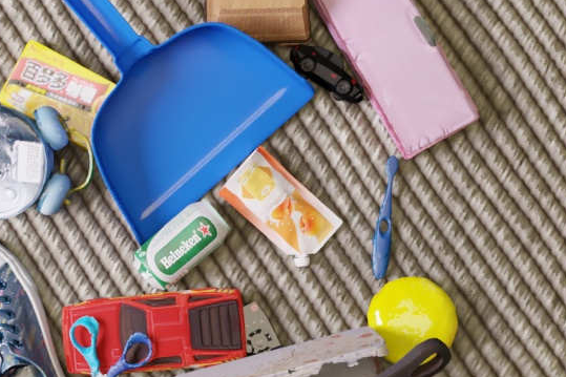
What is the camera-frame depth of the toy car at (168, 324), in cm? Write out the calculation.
Opposite edges: (61, 338), (244, 321)
True size across the line of sight: about 19.1 cm
Size in the image = sqrt((244 - 61)^2 + (338 - 321)^2) = 184 px
Focal length: about 960 px
Distance = focal length * true size / size in the image = 960 * 19.1 / 184 = 99.7 cm
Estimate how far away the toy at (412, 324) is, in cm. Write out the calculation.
Opposite edges: (369, 327), (453, 302)
True size across the line of sight: about 9.0 cm
Size in the image = sqrt((453 - 369)^2 + (327 - 302)^2) = 88 px
Distance = focal length * true size / size in the image = 960 * 9.0 / 88 = 98.2 cm
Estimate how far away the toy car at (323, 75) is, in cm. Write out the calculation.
Opposite edges: (293, 46), (364, 97)
True size across the line of sight: about 9.2 cm
Size in the image = sqrt((364 - 293)^2 + (97 - 46)^2) = 87 px
Distance = focal length * true size / size in the image = 960 * 9.2 / 87 = 101.5 cm
